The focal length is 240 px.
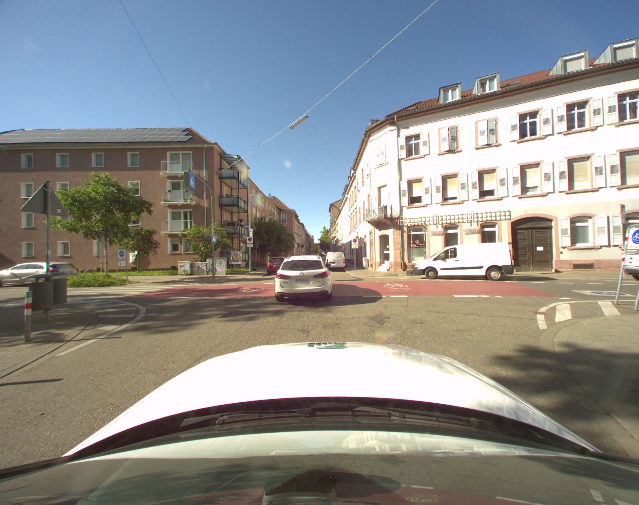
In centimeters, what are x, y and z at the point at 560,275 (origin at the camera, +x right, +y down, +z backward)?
(1375, 139, -1391)

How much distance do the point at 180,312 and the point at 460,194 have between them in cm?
1844

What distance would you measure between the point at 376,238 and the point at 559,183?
1221 cm

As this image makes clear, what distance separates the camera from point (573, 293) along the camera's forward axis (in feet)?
26.8

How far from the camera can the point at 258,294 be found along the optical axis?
901 centimetres

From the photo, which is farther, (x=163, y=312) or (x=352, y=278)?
(x=352, y=278)

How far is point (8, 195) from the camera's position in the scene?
22.8 m

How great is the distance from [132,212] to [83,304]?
8.92 meters

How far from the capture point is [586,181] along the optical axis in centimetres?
1494

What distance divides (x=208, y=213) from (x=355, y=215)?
59.0 ft

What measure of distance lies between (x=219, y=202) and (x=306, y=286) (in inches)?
817

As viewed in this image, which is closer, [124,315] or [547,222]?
[124,315]

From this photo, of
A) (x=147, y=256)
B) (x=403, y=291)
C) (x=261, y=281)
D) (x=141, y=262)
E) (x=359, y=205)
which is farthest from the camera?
(x=359, y=205)

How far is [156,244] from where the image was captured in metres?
21.3

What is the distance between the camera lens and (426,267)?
536 inches

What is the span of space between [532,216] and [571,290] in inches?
365

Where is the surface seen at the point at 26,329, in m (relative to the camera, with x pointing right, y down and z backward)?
(-6.17, 1.61, -4.96)

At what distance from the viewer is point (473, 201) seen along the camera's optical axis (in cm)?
1708

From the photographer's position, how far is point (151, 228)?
2071cm

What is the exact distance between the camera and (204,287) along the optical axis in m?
11.7

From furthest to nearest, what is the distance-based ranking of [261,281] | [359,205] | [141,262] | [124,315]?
[359,205] → [141,262] → [261,281] → [124,315]

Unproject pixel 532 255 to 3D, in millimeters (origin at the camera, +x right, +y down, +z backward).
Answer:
(13997, 283, -16015)

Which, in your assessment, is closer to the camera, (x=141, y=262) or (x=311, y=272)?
(x=311, y=272)
